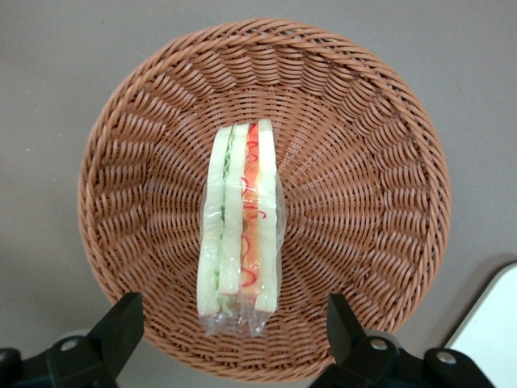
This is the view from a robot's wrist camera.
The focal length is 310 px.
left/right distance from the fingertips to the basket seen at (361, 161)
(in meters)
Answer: Right by 0.10 m
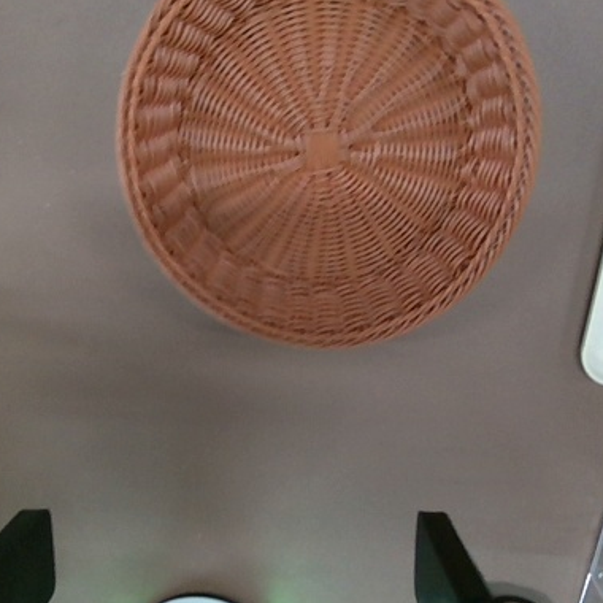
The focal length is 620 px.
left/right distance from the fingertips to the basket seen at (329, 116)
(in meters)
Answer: Right by 0.05 m
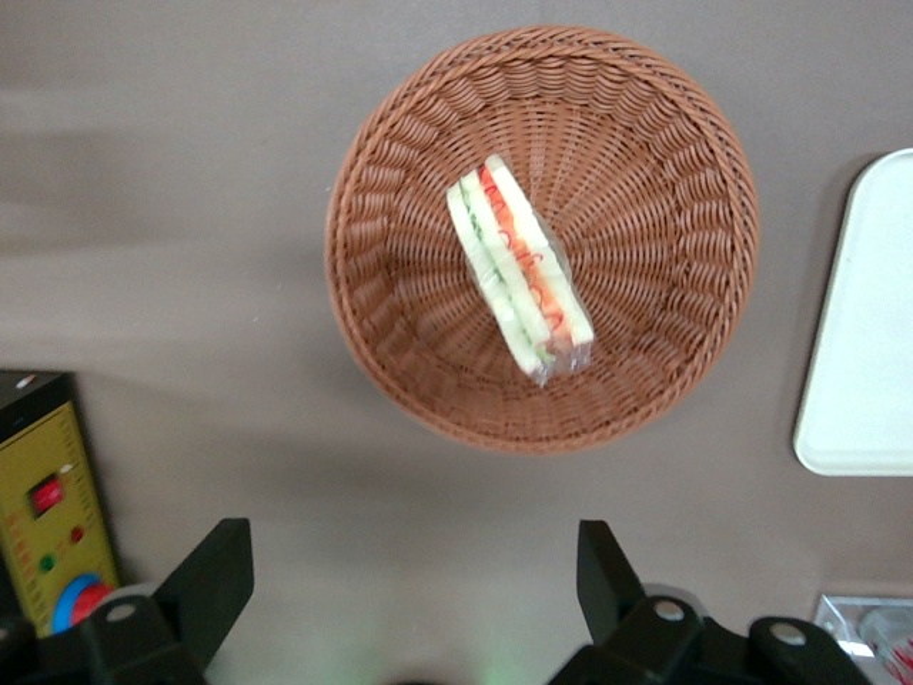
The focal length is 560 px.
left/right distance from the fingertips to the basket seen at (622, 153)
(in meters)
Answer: Right by 0.13 m
